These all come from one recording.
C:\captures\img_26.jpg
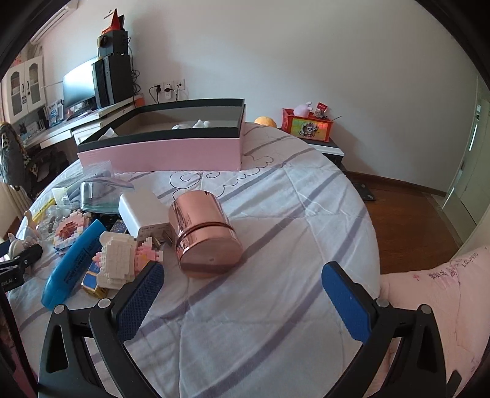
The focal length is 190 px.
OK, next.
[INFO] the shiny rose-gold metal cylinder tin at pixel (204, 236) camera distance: 4.4 inches
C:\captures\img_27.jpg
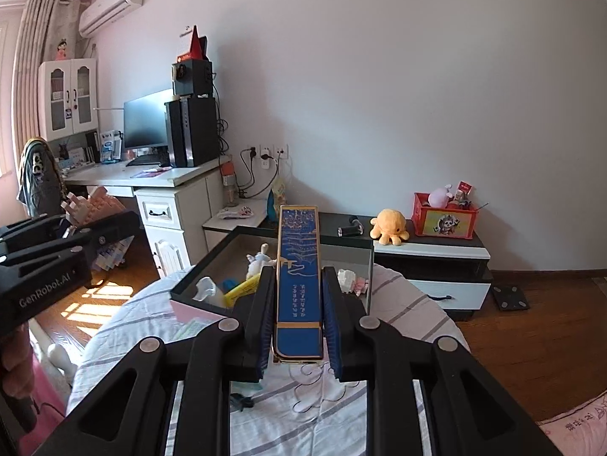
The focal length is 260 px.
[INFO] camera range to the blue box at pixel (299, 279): 4.0 inches
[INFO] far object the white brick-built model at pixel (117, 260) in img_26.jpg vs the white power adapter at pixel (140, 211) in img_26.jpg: the white power adapter
